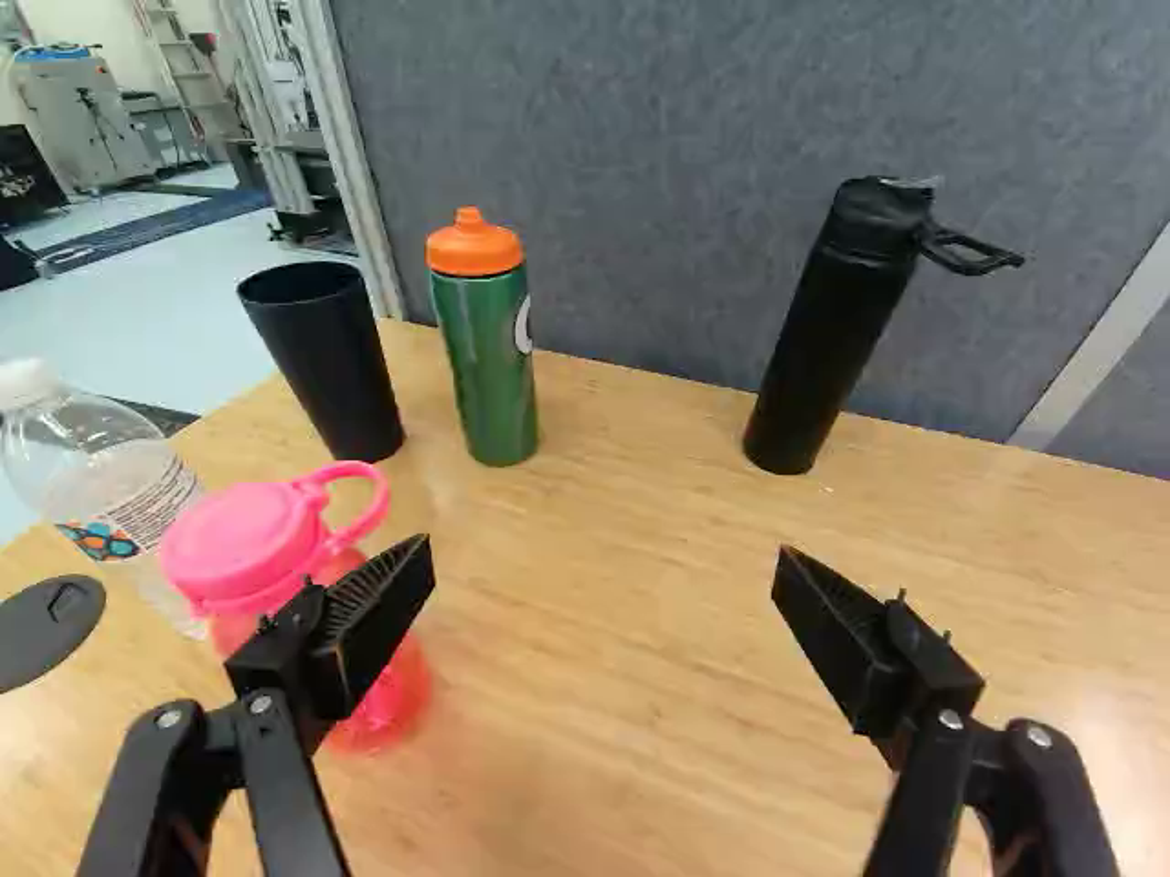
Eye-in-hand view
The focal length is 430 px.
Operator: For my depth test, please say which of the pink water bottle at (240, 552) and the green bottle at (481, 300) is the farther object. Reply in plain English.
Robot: The green bottle is further away.
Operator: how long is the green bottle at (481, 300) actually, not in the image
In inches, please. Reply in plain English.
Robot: 8.7 inches end to end.
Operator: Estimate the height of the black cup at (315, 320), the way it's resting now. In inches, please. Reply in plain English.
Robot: It's 6.6 inches tall.
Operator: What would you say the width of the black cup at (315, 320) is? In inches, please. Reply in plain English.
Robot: The black cup at (315, 320): about 3.2 inches.
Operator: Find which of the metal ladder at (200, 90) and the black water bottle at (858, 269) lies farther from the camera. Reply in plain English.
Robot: The metal ladder is the farther one.
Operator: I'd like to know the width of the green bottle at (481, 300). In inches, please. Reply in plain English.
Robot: Best guess: 2.6 inches.
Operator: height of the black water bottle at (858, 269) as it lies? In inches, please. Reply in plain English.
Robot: It's 9.7 inches tall.
